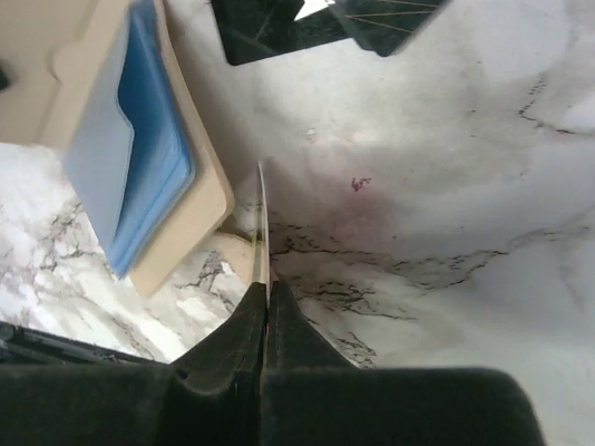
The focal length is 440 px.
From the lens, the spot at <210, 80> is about 15.6 centimeters away.
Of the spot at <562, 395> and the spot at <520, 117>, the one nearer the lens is the spot at <520, 117>.
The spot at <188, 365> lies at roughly 7.9 centimeters from the camera.
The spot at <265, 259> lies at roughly 17.6 centimeters from the camera.
